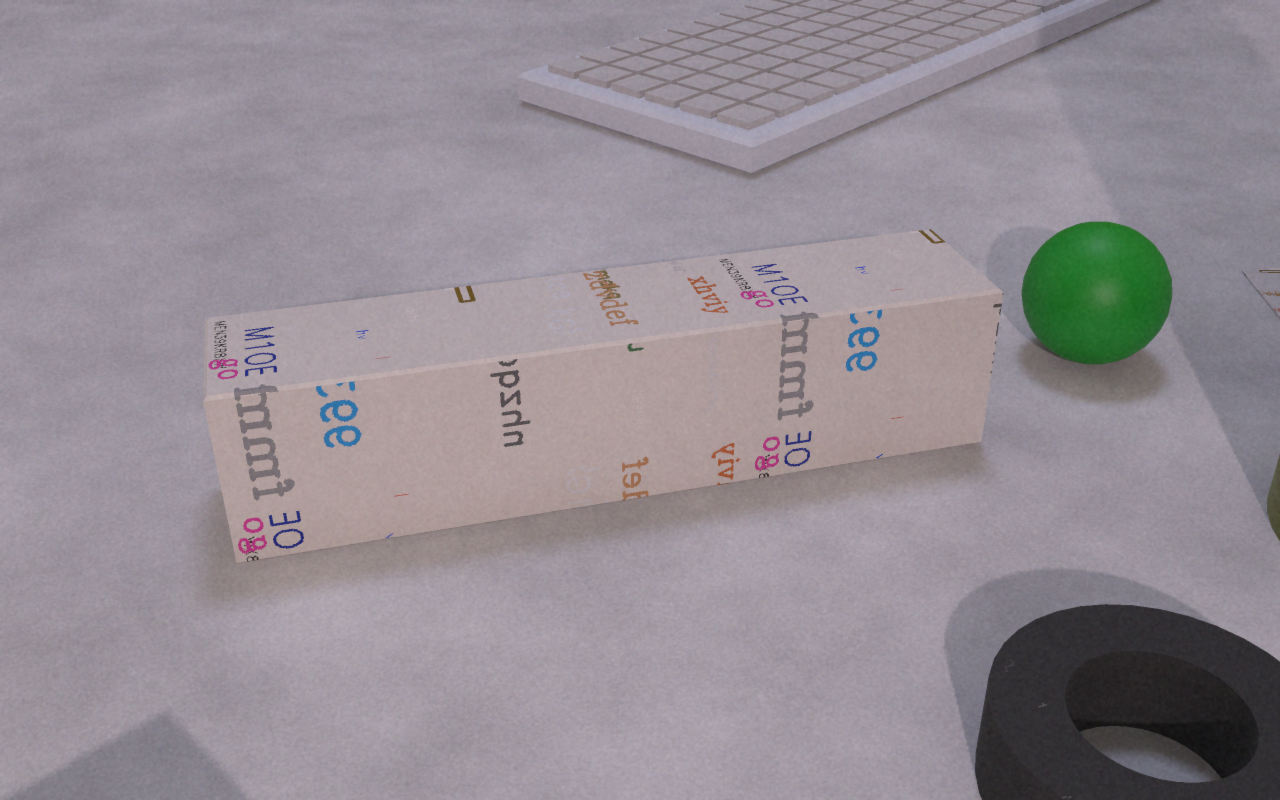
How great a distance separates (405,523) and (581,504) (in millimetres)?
42

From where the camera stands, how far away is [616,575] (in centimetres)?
29.5

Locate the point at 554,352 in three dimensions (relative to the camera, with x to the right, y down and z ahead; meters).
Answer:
(-0.019, -0.011, 0.293)

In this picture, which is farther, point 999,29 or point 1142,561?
point 999,29

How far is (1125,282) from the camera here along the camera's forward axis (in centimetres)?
34.9

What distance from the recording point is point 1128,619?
252mm

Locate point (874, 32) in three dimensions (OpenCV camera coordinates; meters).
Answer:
(0.109, -0.170, 0.612)

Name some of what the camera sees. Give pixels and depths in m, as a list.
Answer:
- box [591, 388]: 0.300 m

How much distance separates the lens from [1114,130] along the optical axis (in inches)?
21.32

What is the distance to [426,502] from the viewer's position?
30.4 cm

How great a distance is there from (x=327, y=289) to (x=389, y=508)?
139 millimetres

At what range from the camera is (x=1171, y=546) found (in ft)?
0.993

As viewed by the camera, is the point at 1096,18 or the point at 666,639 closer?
the point at 666,639

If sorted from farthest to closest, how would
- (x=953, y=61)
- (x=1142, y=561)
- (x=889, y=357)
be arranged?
(x=953, y=61)
(x=889, y=357)
(x=1142, y=561)

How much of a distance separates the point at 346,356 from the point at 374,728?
0.271ft

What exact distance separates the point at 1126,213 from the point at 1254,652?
25.8 centimetres

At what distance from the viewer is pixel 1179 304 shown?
0.407 m

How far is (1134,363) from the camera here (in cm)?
37.5
